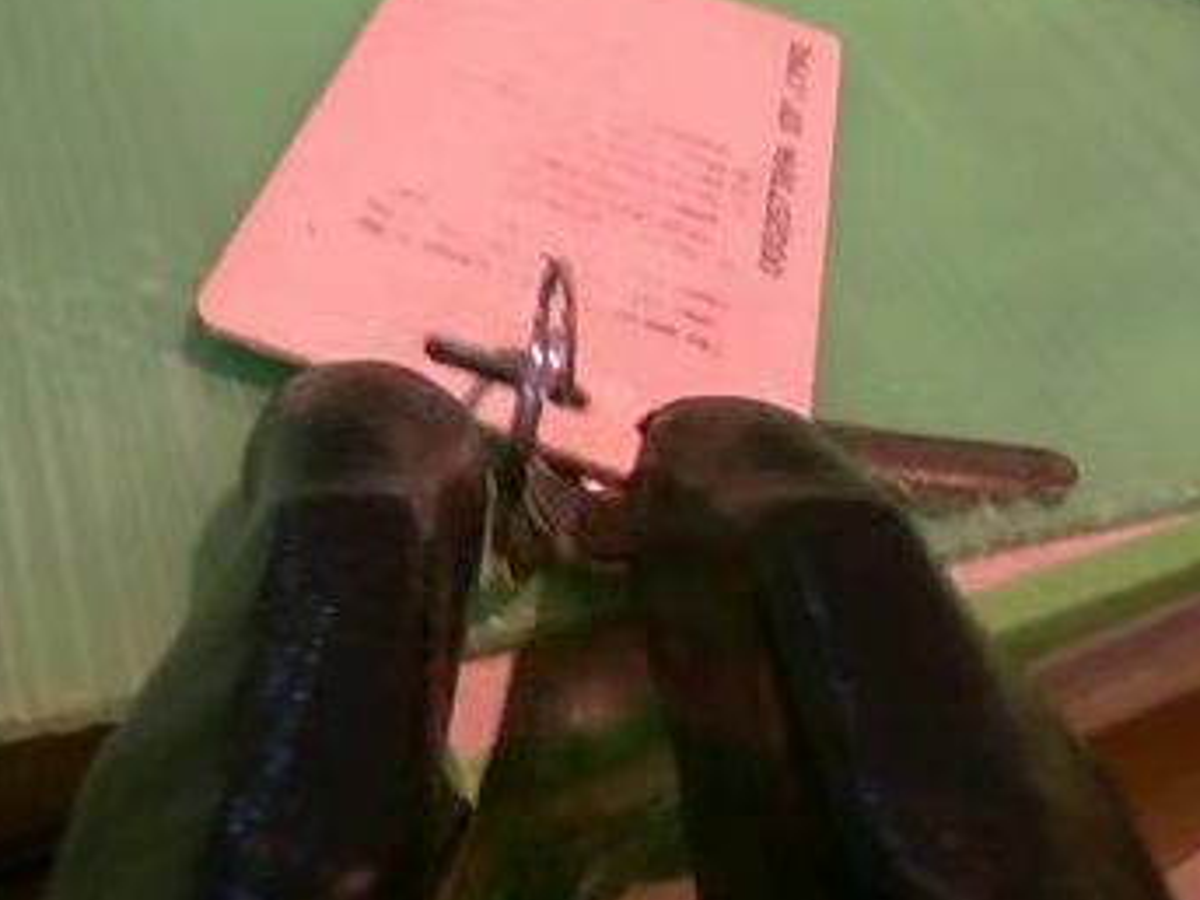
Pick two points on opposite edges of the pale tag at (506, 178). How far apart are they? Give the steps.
Actual size: about 5.4 cm
Opposite edges: (311, 109), (819, 290)
Apparent size = sqrt((819 - 311)^2 + (290 - 109)^2) = 539 px
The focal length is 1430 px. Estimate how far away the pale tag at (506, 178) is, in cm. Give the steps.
Depth = focal length * actual size / apparent size = 1430 * 5.4 / 539 = 14.3 cm
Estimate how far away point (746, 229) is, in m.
0.147
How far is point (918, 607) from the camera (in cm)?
7.2
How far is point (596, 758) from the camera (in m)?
0.112
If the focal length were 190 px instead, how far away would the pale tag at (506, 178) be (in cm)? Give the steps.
Depth = focal length * actual size / apparent size = 190 * 5.4 / 539 = 1.9 cm
